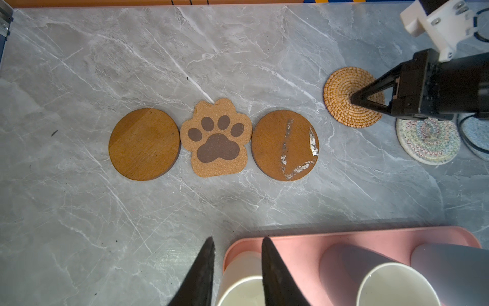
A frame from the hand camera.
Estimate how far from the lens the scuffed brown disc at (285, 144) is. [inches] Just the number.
10.8
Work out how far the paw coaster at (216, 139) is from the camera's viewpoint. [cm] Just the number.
27.9
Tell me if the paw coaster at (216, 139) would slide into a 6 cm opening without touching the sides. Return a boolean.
False
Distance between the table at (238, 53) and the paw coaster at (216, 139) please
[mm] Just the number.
160
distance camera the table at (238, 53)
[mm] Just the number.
317
